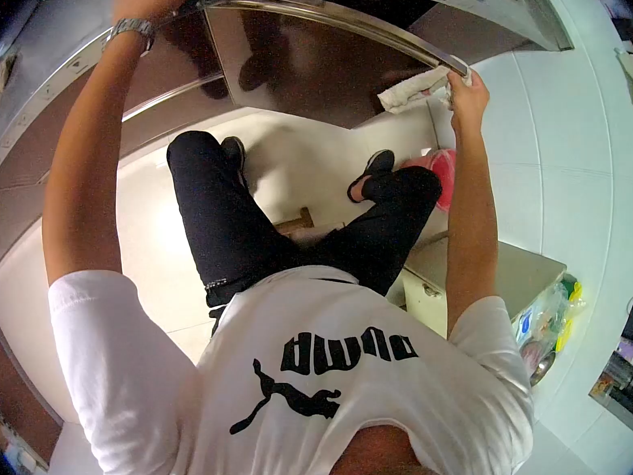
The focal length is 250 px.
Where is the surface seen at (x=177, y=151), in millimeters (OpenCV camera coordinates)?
(-287, -179, 435)

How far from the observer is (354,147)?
1.040 metres

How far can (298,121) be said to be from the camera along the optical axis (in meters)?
1.007

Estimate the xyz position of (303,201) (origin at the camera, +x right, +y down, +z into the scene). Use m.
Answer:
(-0.054, -0.150, 1.022)

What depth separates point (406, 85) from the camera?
0.396 metres

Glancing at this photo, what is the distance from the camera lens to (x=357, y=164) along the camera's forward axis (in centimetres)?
104.8

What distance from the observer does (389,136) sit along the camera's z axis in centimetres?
104.4

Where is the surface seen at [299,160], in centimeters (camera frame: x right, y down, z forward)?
(-7.1, -32.3, 101.7)

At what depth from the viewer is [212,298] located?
46.8 centimetres

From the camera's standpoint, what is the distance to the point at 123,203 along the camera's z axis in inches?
43.17

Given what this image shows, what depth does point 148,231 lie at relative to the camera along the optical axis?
1.073 meters

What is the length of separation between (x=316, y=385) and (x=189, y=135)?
1.642 feet

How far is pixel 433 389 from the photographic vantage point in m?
0.190

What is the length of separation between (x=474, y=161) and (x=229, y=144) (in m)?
0.844
